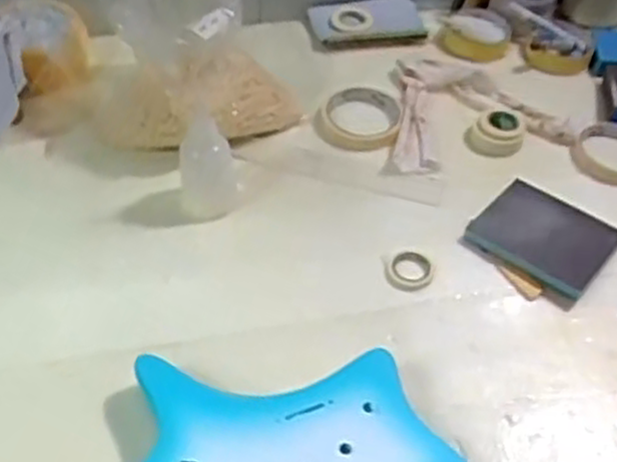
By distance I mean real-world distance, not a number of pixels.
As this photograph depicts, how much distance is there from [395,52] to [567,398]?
416mm

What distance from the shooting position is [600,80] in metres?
0.86

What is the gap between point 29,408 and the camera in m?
0.64

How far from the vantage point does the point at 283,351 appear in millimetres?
685

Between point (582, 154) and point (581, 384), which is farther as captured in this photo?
point (582, 154)

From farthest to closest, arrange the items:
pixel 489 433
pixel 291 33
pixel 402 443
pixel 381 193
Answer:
pixel 291 33
pixel 381 193
pixel 489 433
pixel 402 443

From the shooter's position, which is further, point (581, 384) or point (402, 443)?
point (581, 384)

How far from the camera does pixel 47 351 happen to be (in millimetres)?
668

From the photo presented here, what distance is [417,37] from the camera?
2.898 ft

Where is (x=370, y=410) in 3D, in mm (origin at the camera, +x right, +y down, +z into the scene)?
(45, 132, 583)

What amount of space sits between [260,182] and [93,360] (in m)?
0.24

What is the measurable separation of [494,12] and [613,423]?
0.47 meters

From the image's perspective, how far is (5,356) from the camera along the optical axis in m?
0.66

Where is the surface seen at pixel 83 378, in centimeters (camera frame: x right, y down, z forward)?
(-18.5, 12.1, 65.7)

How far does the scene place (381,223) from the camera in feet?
2.46

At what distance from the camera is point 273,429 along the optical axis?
573 mm

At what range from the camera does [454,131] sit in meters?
0.84

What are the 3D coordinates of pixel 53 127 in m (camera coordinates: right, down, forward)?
(-0.272, -0.111, 0.856)

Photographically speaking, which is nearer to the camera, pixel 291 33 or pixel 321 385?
pixel 321 385

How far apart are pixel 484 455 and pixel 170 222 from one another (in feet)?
1.18

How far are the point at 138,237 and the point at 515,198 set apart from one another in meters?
0.36

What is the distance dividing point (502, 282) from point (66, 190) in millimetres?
429

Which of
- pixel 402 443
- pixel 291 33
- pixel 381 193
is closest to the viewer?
pixel 402 443
